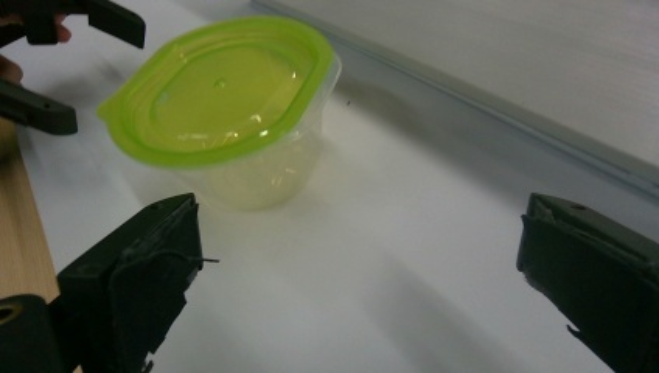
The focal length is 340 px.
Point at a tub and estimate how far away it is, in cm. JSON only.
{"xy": [226, 109], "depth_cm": 15.5}
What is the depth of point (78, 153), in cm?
24.3
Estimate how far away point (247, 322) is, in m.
0.154
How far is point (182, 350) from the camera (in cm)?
15.2
